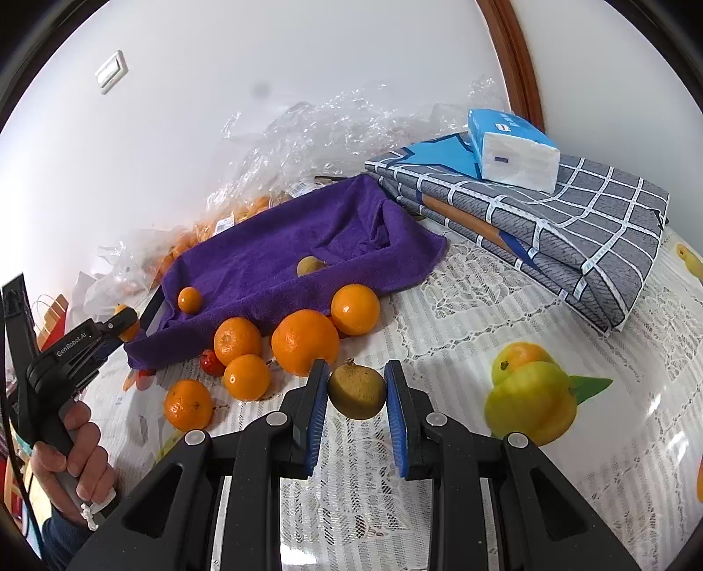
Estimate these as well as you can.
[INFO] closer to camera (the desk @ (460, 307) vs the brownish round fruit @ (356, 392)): brownish round fruit
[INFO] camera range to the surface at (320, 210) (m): 0.353
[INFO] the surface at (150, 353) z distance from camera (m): 0.224
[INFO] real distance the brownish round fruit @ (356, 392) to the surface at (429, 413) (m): 0.035
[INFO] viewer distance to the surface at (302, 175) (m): 0.406
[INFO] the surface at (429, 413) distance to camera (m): 0.077
